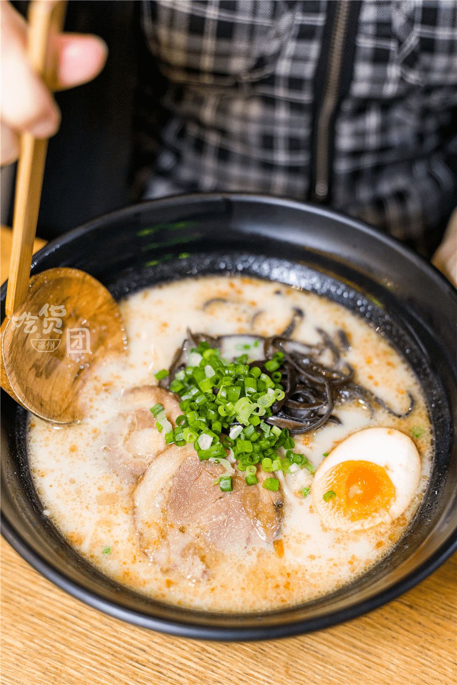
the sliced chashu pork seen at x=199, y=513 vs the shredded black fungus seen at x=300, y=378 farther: The shredded black fungus.
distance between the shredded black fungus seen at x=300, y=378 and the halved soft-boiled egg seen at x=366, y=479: 63 millimeters.
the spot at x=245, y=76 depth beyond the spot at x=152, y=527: 126 millimeters.
